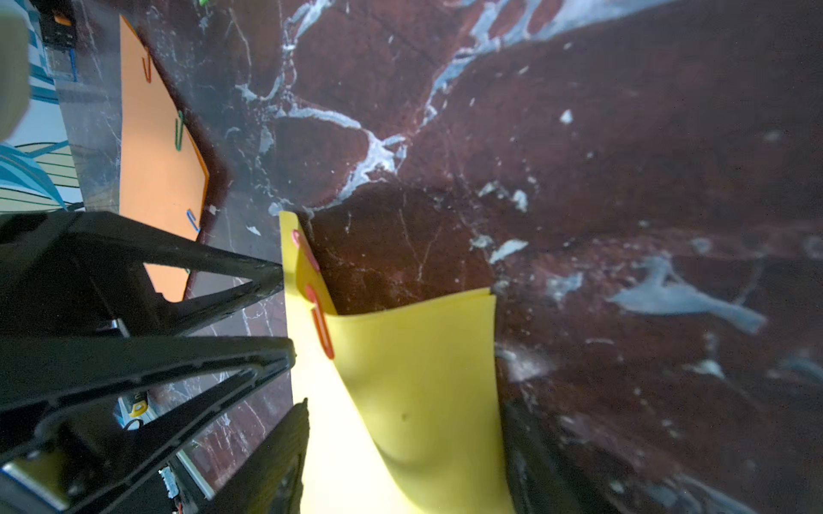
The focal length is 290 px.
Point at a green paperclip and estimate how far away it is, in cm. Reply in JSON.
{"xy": [178, 122], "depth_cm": 18.6}
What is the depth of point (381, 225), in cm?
11.3
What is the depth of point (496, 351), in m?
0.096
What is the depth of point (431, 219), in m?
0.100
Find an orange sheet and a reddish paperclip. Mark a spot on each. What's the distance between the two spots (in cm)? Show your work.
Orange sheet: at (164, 175), depth: about 22.2 cm
Reddish paperclip: at (318, 316), depth: about 12.7 cm
Gap in the image plane: about 16.8 cm
Depth gap = 22.2 - 12.7 = 9.5 cm
Total distance = sqrt(gap in the image plane^2 + depth gap^2) = sqrt(16.8^2 + 9.5^2) = 19.3 cm
